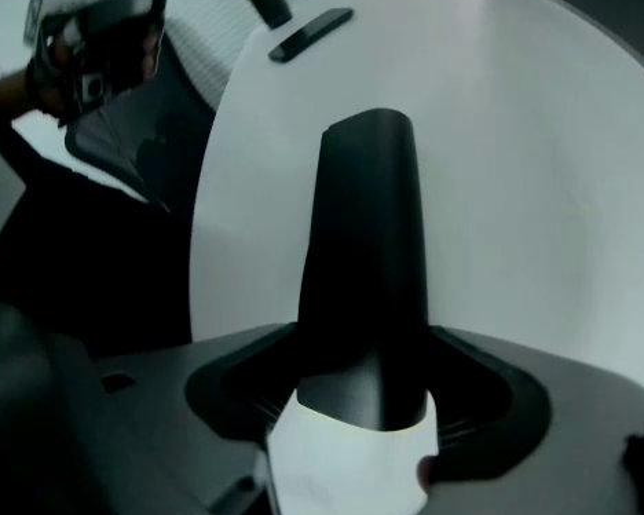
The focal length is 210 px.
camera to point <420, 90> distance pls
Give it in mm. 134 millimetres.
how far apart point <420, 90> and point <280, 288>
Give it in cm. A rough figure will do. 21 centimetres.
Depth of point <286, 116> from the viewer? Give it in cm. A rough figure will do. 20 centimetres.
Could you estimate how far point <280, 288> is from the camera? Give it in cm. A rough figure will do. 16 centimetres.
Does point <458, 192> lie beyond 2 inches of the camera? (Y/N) Y.
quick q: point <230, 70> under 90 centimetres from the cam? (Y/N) Y.
